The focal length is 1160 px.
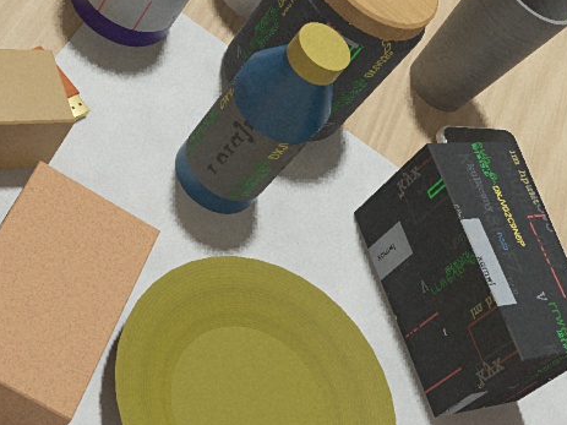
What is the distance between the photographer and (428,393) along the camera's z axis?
2.181 ft

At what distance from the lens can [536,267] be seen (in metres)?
0.646

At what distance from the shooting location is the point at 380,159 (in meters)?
0.750

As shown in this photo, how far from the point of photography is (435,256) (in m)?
0.654

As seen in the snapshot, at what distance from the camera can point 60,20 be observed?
0.677 meters

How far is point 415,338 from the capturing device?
0.671 meters

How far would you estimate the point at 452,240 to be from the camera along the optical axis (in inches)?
25.26

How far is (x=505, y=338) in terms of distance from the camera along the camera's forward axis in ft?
2.010

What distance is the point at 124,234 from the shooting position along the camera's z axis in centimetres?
54.9
